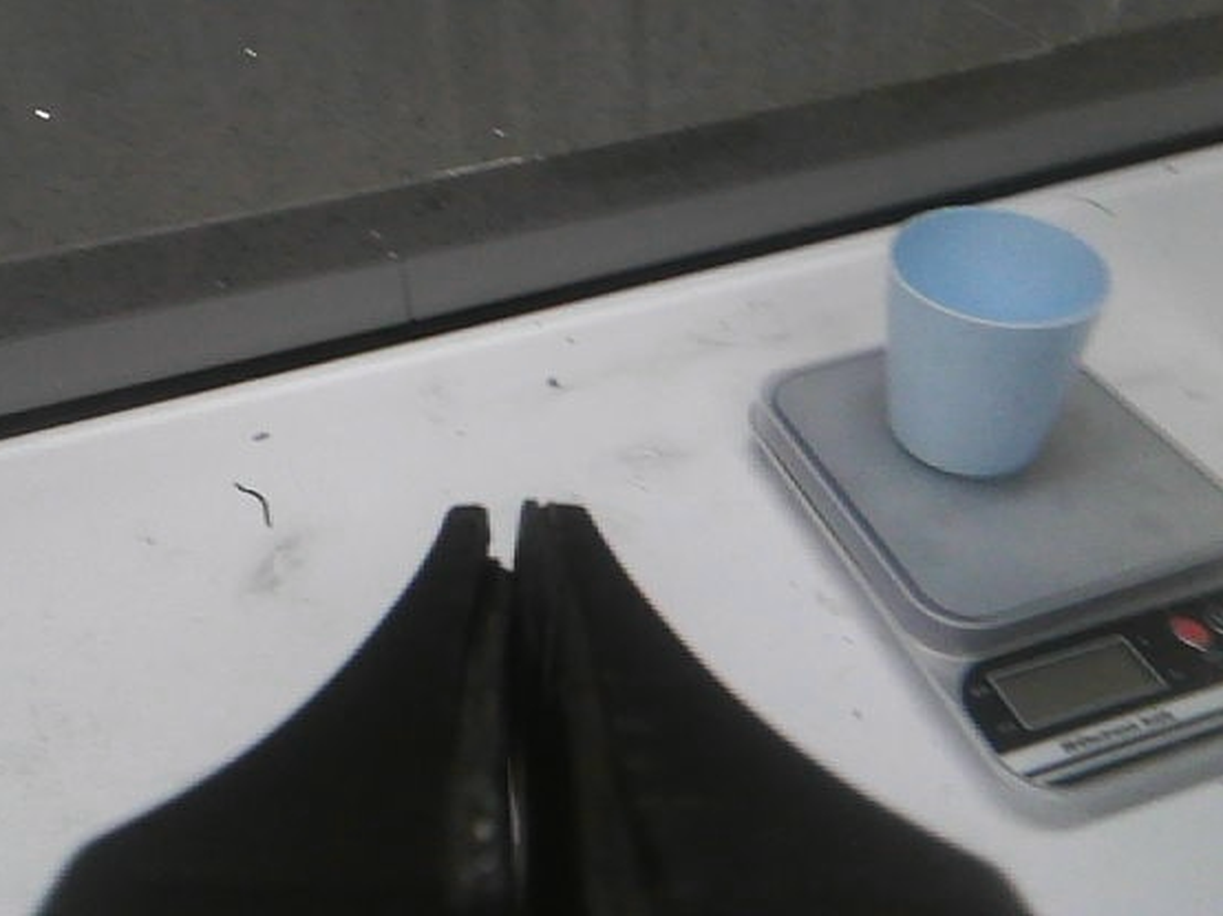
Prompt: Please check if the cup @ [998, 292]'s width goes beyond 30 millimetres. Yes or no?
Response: yes

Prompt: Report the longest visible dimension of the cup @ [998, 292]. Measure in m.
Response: approx. 0.102 metres

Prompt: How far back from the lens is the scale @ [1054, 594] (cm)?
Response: approx. 38.1 centimetres

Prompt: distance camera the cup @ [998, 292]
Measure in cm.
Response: approx. 42.5 centimetres

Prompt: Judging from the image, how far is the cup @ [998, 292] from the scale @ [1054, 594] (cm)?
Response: approx. 11.6 centimetres

